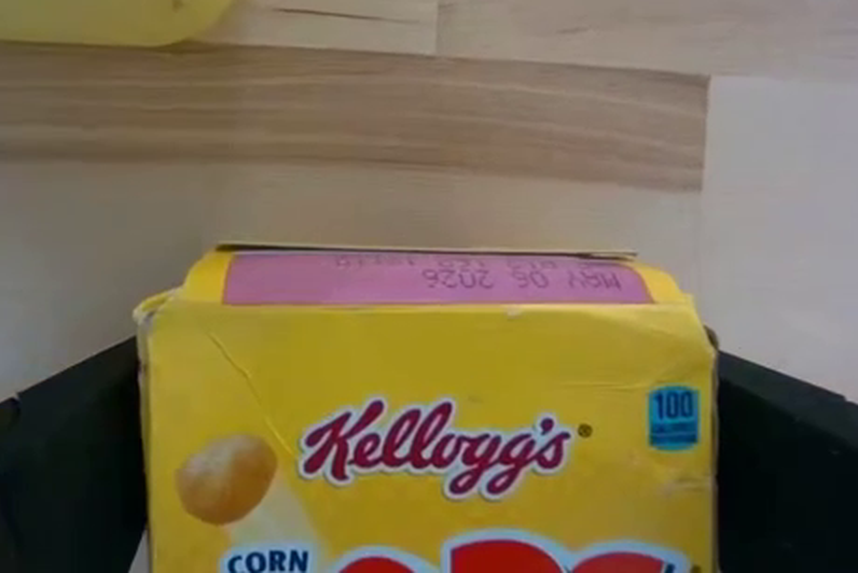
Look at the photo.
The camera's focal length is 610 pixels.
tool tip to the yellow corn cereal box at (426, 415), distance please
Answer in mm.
I'd put it at 35 mm.

